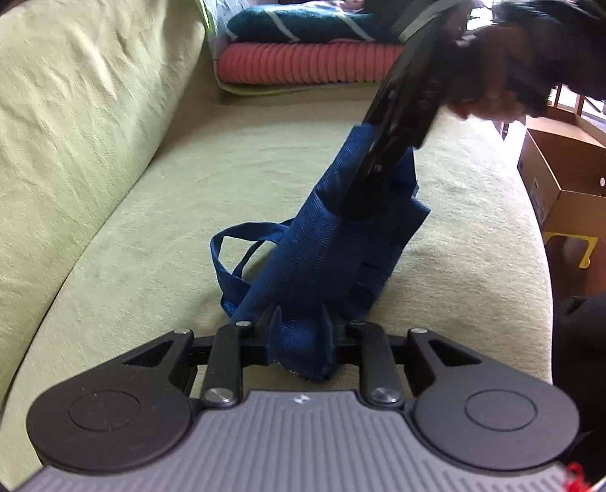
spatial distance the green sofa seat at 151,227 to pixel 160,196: 2.9 inches
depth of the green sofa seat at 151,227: 14.1 inches
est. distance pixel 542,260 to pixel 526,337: 3.6 inches
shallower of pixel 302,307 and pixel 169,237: Pixel 302,307
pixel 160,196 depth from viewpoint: 16.0 inches
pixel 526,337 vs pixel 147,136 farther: Pixel 147,136
